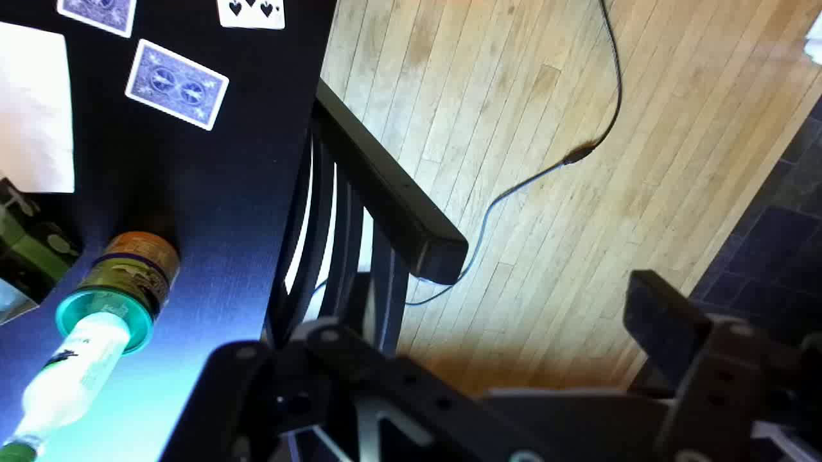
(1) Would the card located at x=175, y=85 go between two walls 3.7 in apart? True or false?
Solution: True
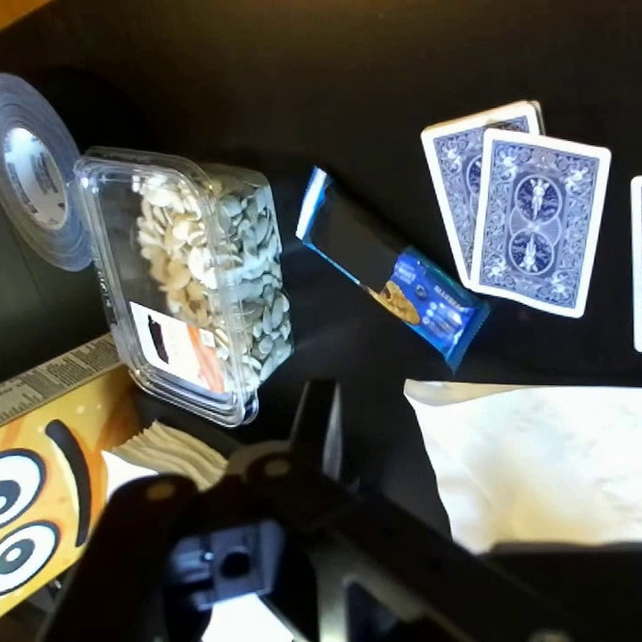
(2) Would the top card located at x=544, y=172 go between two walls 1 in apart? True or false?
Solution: False
